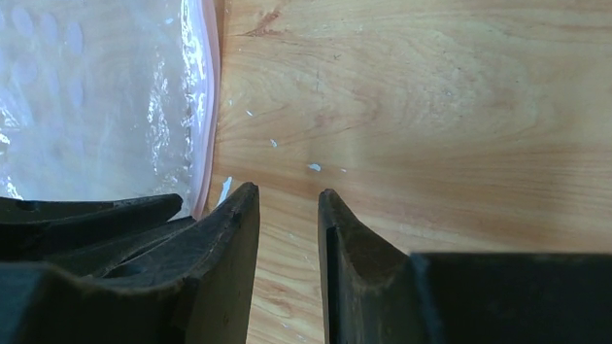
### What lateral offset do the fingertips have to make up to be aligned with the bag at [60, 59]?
I'd say 7.3 inches left.

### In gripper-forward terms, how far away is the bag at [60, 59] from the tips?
I'd say 7.0 inches.

